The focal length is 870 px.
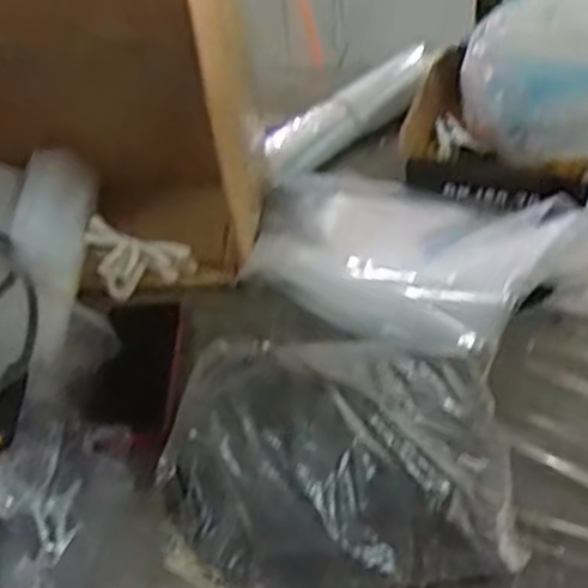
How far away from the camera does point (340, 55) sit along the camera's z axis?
172.2cm

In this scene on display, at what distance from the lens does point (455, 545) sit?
59.4 cm

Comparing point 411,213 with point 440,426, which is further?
point 411,213

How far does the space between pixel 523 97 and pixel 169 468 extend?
50.5cm

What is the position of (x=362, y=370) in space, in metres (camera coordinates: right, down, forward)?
(0.053, 0.060, 0.677)

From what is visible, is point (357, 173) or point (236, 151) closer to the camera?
point (236, 151)

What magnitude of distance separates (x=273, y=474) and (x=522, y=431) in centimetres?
21.6

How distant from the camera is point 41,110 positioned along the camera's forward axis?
96.7cm

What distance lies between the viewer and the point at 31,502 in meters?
0.616

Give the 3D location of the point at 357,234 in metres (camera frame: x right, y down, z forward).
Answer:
(0.067, -0.063, 0.915)

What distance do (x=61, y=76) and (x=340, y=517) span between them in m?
0.597

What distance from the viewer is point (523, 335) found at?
0.779m

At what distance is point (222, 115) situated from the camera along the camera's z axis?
769 mm

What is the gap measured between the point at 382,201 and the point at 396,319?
280mm

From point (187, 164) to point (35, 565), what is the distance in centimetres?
57.8

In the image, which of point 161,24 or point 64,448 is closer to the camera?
point 64,448

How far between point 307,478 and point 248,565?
7.5cm

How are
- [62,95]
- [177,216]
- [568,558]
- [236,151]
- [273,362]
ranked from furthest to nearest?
[177,216] > [62,95] > [236,151] > [273,362] > [568,558]

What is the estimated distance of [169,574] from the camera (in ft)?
2.018

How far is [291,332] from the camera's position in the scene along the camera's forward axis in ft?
2.664

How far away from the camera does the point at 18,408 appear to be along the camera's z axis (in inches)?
26.92

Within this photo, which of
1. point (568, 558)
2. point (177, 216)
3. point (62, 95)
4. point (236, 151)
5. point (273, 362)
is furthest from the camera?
point (177, 216)

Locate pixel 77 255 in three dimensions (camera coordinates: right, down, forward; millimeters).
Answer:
(-221, -39, 881)
